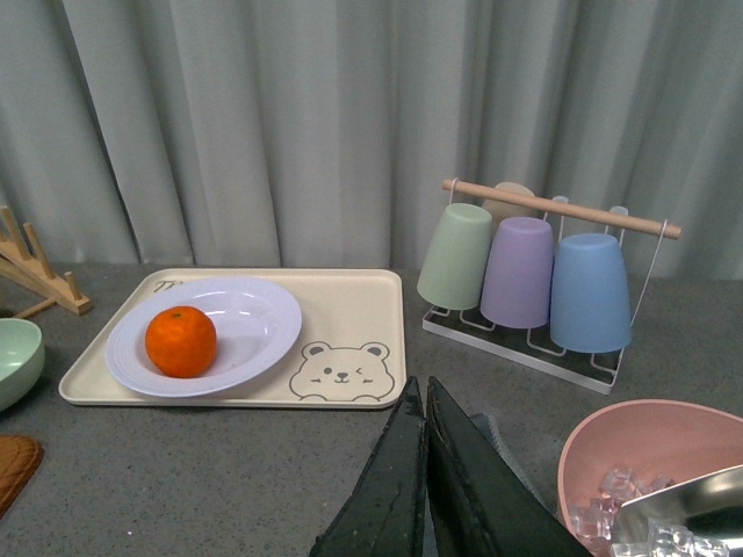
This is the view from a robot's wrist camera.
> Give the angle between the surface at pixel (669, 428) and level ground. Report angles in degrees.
87
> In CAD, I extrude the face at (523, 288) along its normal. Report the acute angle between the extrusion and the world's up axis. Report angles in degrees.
78
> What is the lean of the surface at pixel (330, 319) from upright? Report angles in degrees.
89
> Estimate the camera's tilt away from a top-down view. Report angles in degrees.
60
